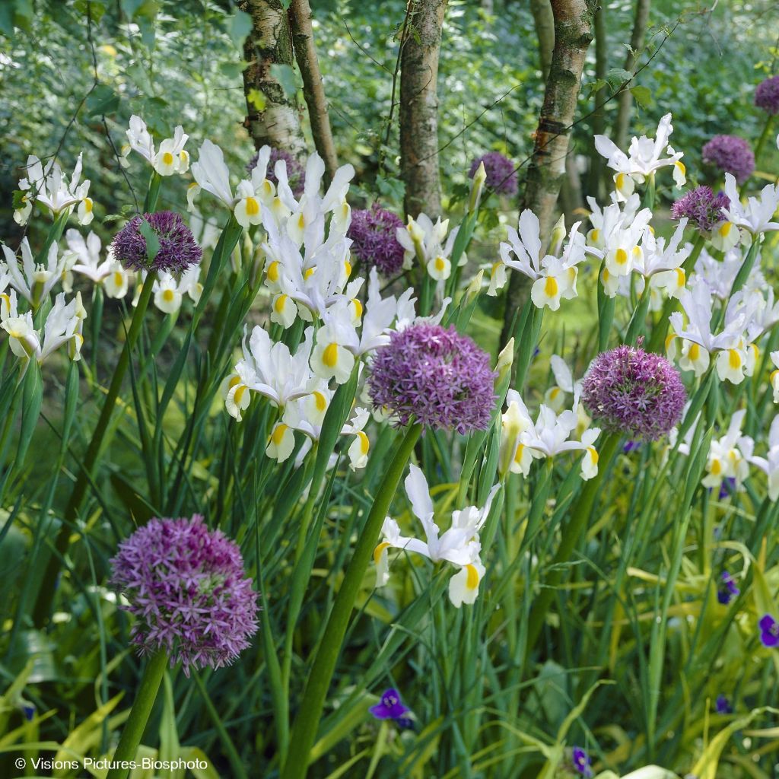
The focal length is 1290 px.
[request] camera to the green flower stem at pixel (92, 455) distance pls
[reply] 118.0 cm.
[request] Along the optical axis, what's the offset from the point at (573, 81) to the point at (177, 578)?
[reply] -45.1 cm.
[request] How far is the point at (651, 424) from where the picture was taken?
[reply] 102.3 cm.
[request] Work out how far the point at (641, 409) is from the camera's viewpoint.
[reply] 102.1 cm.
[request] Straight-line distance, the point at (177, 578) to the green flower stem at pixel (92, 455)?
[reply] 43.4 cm.
